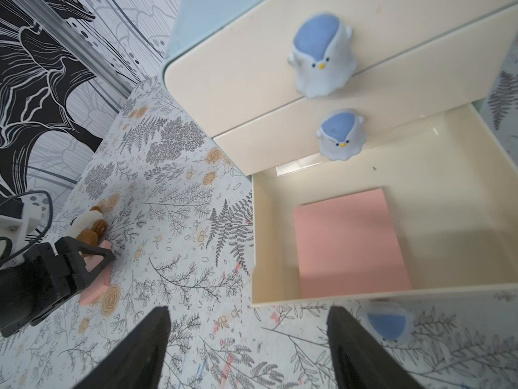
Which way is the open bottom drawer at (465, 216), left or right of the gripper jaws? Right
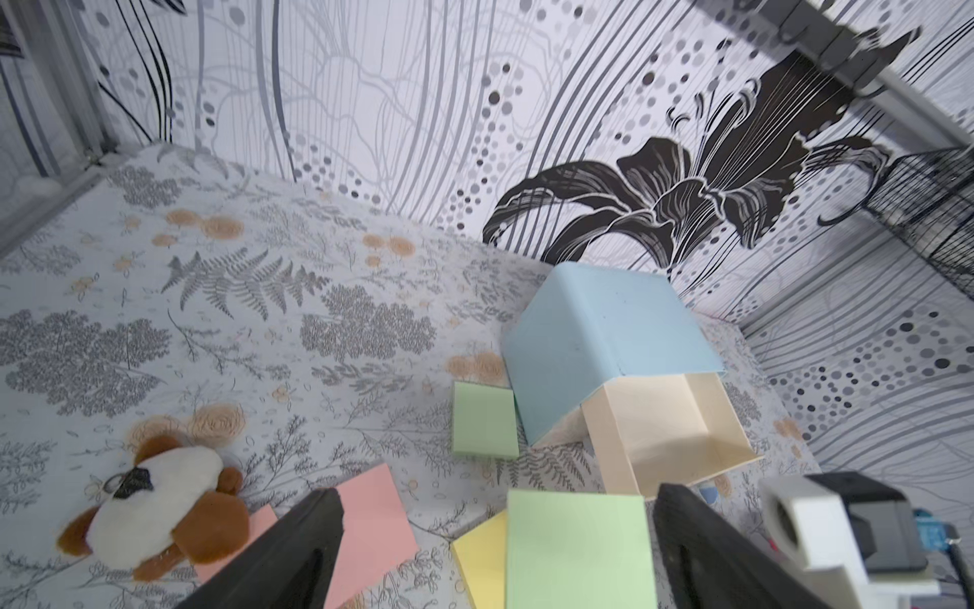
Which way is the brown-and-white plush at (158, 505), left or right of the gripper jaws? Left
